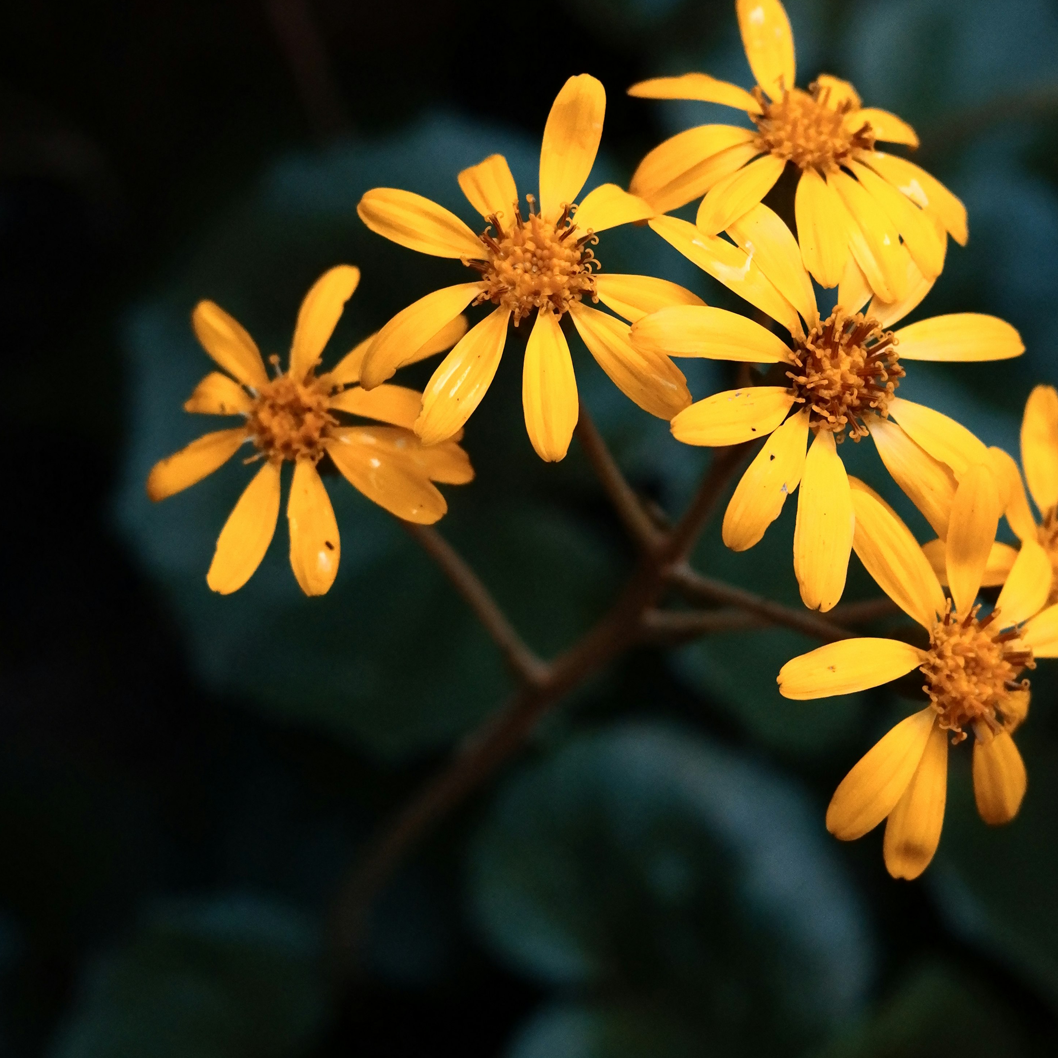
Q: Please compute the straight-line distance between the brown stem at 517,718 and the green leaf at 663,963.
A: 150 mm
